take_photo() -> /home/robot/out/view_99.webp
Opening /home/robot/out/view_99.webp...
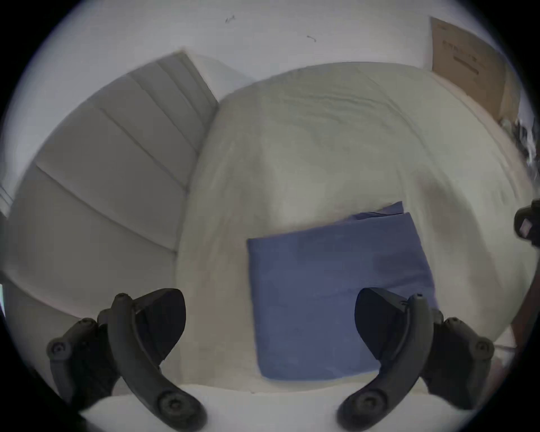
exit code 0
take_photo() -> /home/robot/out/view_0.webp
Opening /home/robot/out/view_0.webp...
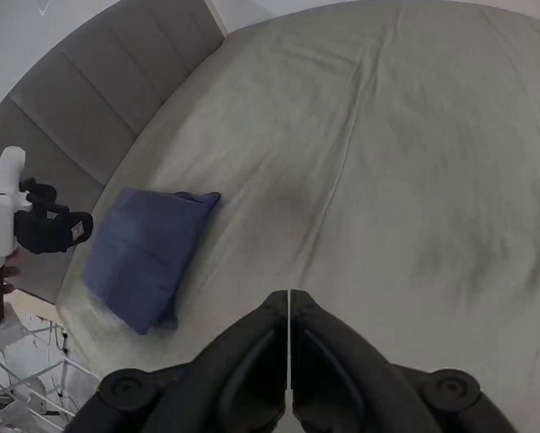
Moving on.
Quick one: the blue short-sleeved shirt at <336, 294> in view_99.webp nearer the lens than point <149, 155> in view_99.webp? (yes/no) yes
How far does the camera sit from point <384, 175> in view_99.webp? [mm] about 212 millimeters
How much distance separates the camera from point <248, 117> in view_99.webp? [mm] about 441 millimeters
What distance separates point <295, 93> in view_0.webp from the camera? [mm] about 354 millimeters
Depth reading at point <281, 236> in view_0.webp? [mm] about 242 millimeters
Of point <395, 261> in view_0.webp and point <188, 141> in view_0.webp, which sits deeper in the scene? point <188, 141> in view_0.webp
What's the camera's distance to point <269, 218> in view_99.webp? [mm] about 252 millimeters
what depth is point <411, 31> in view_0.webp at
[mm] about 342 millimeters
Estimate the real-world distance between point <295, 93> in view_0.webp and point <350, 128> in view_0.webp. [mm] about 140 millimeters
